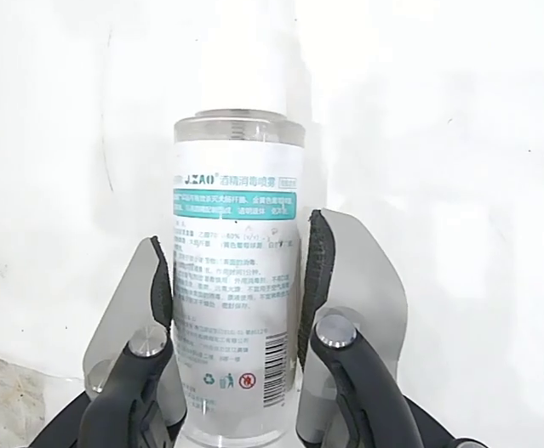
From where the picture was taken, the white printed label at 233,179 is about 92 mm away.
The actual distance between the white printed label at 233,179 and point 187,58 is close to 83 mm.
Point 138,182 is at a depth of 161 mm.
